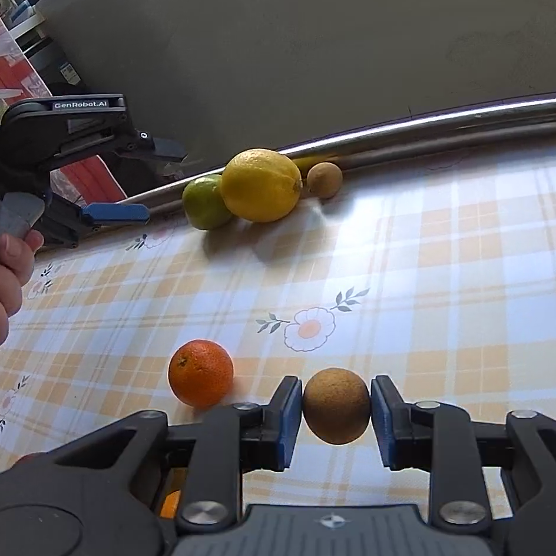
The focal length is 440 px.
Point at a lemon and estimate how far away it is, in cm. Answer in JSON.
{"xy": [262, 182], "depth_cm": 30.4}
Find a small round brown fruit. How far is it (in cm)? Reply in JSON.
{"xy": [337, 411], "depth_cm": 12.1}
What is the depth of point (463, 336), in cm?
20.6
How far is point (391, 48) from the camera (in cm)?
118.4
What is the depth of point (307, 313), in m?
0.258
